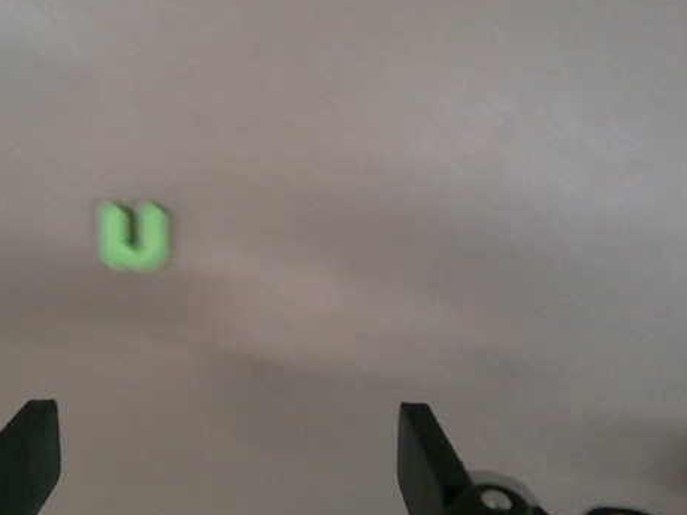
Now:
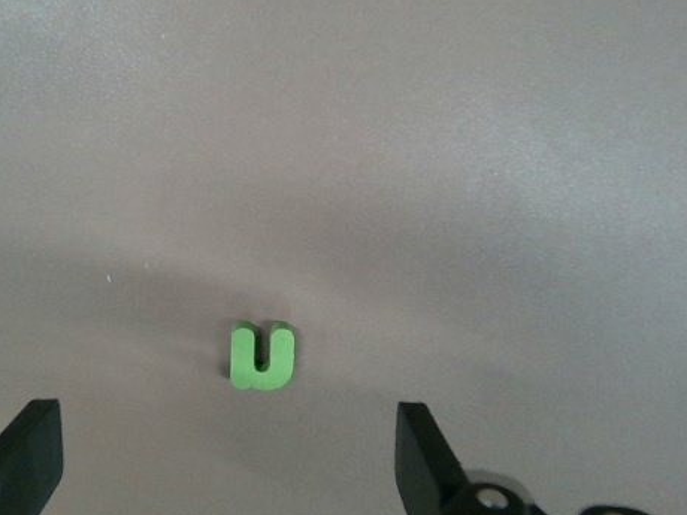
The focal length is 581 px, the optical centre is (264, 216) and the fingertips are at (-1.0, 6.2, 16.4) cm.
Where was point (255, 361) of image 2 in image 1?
[128, 241]
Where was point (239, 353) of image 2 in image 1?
[112, 232]
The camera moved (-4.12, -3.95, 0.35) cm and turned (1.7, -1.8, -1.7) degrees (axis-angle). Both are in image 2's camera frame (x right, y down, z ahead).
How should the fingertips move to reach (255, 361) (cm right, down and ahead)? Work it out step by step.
Match in image 1: (128, 241)
Lens distortion: small
Without the rotation = (128, 241) rotated by (-1.7, 1.8, 1.7) degrees = (146, 254)
Shift in x = 146 - 255 = -109 px
Pixels from centre = 146 - 264 = -118 px
Depth = (focal length * move right - pixels from centre * move ahead) / shift = (581 * (-4.12) - (-118) * 0.35) / (-109) = (-2393.72 - (-41.3)) / (-109) = -2352.42 / (-109) = 21.6 cm
Right of the camera = (x - centre x) * depth / focal length = (255 - 264) * 21.6 / 581 = -0.3 cm
Down from the camera = (y - centre y) * depth / focal length = (361 - 216) * 21.6 / 581 = 5.4 cm
From the fingertips = (right, down, depth) - fingertips = (-0.3, 5.4, 21.6) - (-1.0, 6.2, 16.4) = (0.7, -0.8, 5.2) cm
Between the fingers? no
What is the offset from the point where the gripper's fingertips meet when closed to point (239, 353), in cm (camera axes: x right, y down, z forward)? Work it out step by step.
Match in image 1: (112, 232)
Lens distortion: small
Without the rotation = (112, 232) rotated by (-1.7, 1.8, 1.7) degrees = (131, 245)
Shift in x = 131 - 239 = -108 px
Pixels from centre = 131 - 264 = -133 px
Depth = (focal length * move right - pixels from centre * move ahead) / shift = (581 * (-4.12) - (-133) * 0.35) / (-108) = (-2393.72 - (-46.55)) / (-108) = -2347.17 / (-108) = 21.7 cm
Right of the camera = (x - centre x) * depth / focal length = (239 - 264) * 21.7 / 581 = -0.9 cm
Down from the camera = (y - centre y) * depth / focal length = (353 - 216) * 21.7 / 581 = 5.1 cm
From the fingertips = (right, down, depth) - fingertips = (-0.9, 5.1, 21.7) - (-1.0, 6.2, 16.4) = (0.1, -1.1, 5.3) cm
Between the fingers? no
